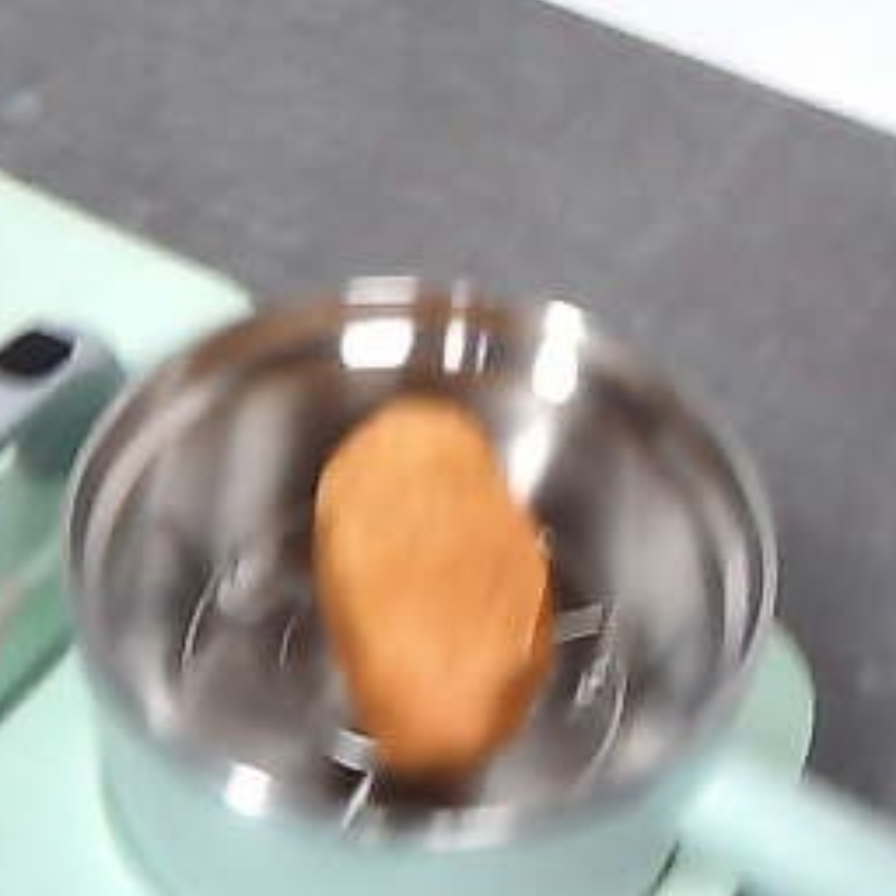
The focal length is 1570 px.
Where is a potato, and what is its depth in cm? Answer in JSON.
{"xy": [432, 579], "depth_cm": 33.7}
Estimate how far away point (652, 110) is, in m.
0.68
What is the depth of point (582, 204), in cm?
63.4
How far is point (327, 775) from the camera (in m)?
0.35
